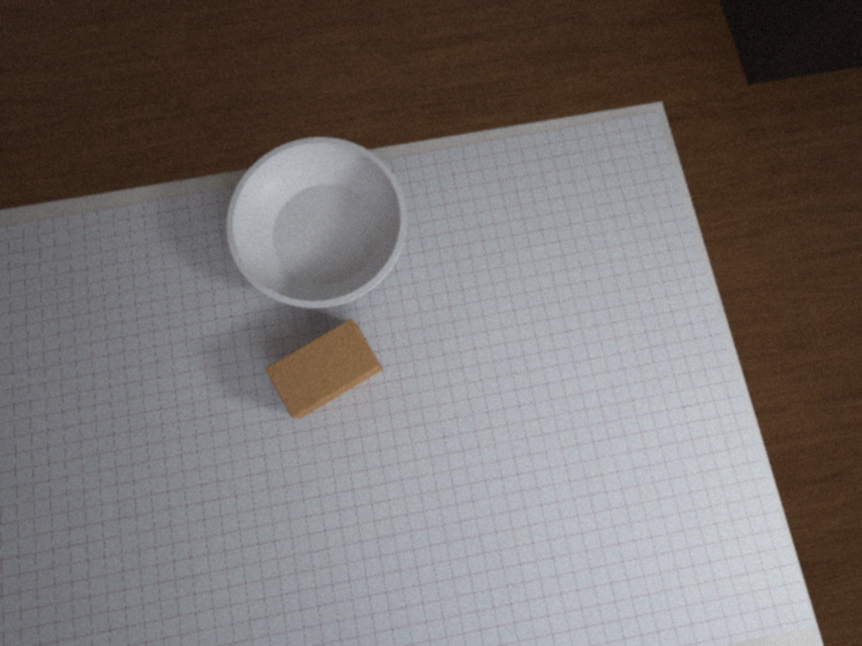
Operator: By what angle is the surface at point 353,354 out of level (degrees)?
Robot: 0
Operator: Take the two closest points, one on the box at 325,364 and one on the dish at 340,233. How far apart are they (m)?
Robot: 0.013
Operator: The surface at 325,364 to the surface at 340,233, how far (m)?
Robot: 0.117
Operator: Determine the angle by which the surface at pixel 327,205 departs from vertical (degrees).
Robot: 90
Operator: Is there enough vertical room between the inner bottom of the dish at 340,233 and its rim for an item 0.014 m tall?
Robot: yes
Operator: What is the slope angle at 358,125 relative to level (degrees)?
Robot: 0
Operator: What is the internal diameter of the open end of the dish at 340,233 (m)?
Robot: 0.132
